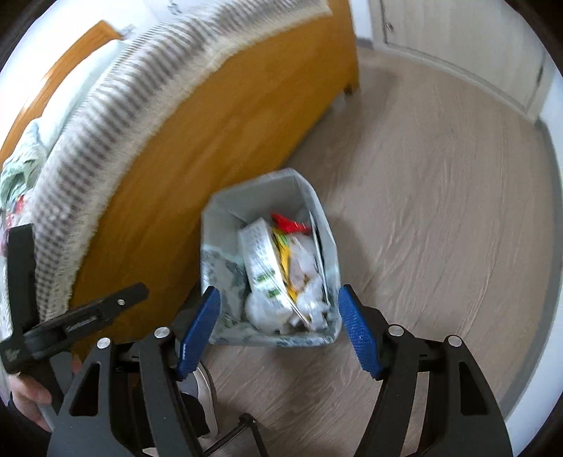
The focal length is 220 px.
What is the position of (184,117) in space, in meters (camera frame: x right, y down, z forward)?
(-0.138, -0.169, 0.258)

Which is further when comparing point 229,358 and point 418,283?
point 229,358

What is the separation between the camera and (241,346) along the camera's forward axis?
1.474ft

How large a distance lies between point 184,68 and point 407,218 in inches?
19.88

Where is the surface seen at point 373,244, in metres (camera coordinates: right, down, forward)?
(0.200, 0.022, 0.437)

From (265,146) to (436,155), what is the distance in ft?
1.495

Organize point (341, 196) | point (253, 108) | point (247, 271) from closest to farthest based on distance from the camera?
1. point (253, 108)
2. point (247, 271)
3. point (341, 196)

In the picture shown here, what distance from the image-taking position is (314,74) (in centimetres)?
41.5

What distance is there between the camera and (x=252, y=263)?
414mm

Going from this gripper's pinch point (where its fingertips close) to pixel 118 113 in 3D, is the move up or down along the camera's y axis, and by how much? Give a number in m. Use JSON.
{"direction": "up", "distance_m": 0.180}

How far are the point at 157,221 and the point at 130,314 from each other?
0.221 m

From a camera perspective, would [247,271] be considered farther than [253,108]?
Yes

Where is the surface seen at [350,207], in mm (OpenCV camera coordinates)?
(163, -63, 481)

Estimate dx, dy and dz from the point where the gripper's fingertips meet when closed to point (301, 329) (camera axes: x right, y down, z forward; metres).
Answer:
(0.035, 0.131, 0.226)

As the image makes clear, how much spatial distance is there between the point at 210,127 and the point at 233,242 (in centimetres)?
22.1

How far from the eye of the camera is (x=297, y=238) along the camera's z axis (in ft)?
1.336

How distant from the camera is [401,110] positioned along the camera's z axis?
52.7 centimetres

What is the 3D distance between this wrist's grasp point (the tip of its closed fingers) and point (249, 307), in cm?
27.5

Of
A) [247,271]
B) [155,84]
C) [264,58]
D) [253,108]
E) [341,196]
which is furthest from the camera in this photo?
[341,196]

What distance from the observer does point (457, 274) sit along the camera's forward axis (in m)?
0.349

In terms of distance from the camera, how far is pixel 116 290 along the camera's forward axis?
29.8 centimetres

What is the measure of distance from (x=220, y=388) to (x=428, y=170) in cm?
76.0

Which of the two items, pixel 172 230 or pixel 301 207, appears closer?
pixel 172 230

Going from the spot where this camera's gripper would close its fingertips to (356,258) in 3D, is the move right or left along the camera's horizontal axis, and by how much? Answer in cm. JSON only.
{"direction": "right", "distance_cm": 16.1}

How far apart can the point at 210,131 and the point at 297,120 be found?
10.03 inches

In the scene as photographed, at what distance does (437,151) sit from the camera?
1.469ft

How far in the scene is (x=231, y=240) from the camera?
41.6 cm
